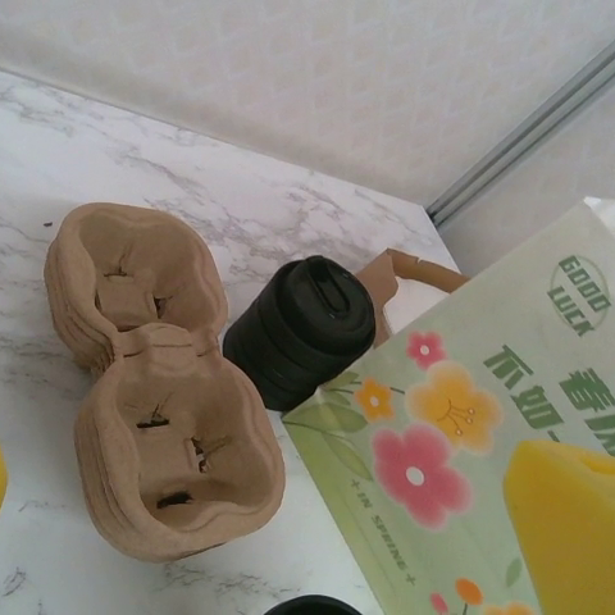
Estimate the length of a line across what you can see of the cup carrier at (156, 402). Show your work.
Real size: about 21.0 cm
Edges: (87, 205), (208, 548)
Apparent size = sqrt((208 - 87)^2 + (548 - 205)^2) = 364 px
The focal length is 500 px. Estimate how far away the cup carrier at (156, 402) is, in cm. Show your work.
Distance = focal length * real size / apparent size = 500 * 21.0 / 364 = 28.8 cm
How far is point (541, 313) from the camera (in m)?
0.249
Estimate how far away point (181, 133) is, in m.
0.561
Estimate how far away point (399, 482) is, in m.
0.335
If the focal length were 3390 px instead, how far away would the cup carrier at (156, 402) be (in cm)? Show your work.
Distance = focal length * real size / apparent size = 3390 * 21.0 / 364 = 195.6 cm
